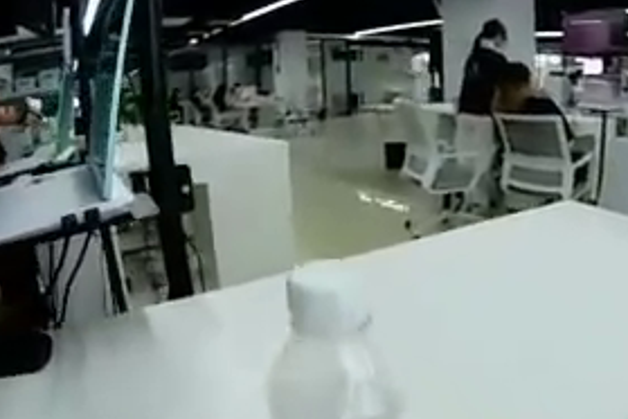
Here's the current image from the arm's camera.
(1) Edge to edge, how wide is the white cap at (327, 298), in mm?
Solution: That'd be about 28 mm.
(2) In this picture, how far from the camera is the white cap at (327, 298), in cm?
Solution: 17.3 cm or so.
